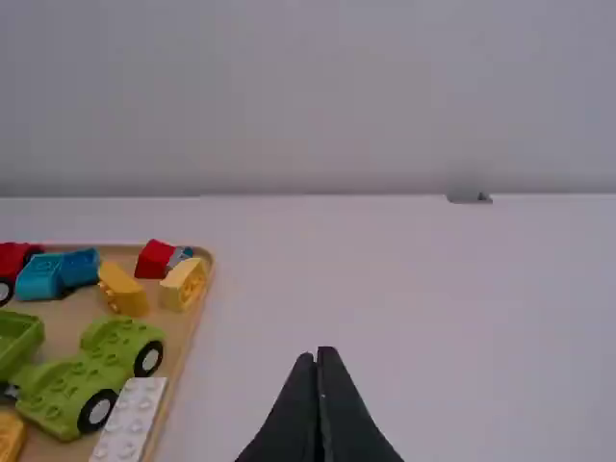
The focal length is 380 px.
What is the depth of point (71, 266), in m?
0.38
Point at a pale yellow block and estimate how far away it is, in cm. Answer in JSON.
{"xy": [184, 283], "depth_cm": 35.2}
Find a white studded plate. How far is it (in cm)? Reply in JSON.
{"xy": [128, 419], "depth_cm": 25.9}
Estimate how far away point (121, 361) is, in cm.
28.4
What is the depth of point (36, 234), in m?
0.47
